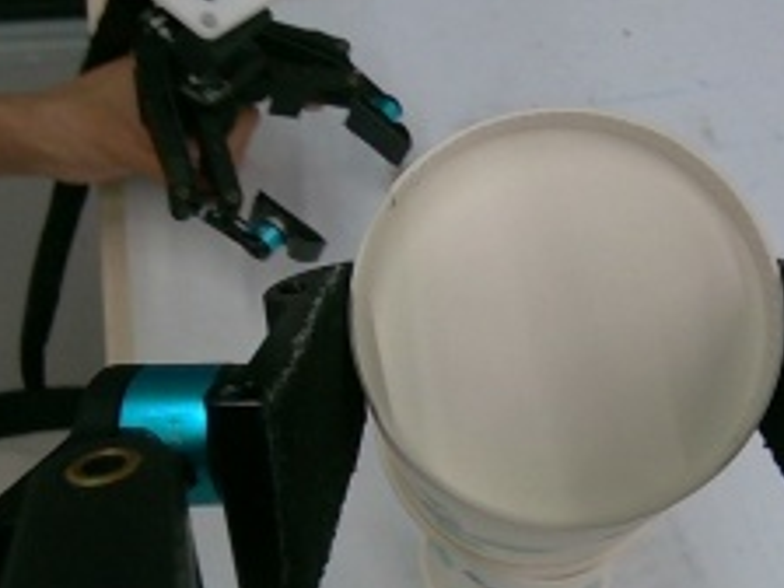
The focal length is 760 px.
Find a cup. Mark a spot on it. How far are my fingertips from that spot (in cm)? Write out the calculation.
Where the fingertips would meet: at (559, 404), depth ~ 11.2 cm
Cup: at (568, 292), depth ~ 10.0 cm
Ahead = object depth - fingertip depth = 10.0 - 11.2 = -1.2 cm
Right of the fingertips ~ 0.0 cm
Down from the fingertips ~ -1.5 cm
Total distance = sqrt(ahead**2 + right**2 + down**2) = sqrt((-1.2)**2 + 0.0**2 + (-1.5)**2) = 1.9 cm
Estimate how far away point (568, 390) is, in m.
0.097
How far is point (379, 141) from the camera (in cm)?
42.5
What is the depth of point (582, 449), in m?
0.096
